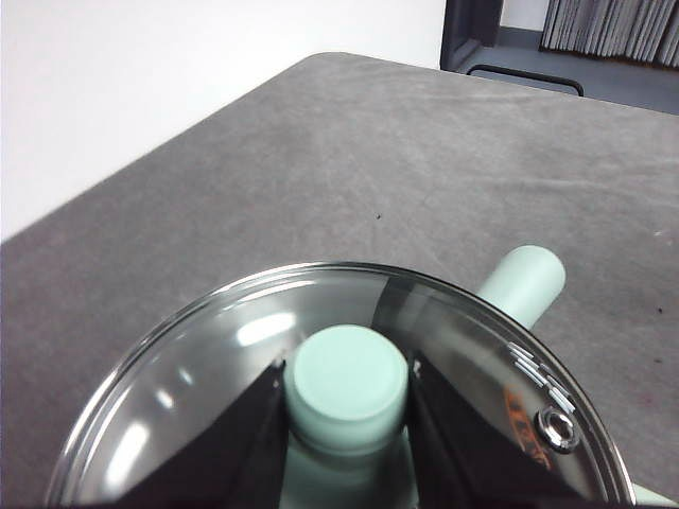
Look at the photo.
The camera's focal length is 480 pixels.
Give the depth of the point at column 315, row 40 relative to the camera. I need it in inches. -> 30.8 in
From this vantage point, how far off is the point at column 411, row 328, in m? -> 0.174 m
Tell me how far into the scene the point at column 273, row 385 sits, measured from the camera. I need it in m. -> 0.103 m
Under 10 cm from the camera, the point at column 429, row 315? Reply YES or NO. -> NO
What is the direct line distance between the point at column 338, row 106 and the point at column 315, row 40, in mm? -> 203 mm
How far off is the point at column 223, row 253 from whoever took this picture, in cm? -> 42.9 cm
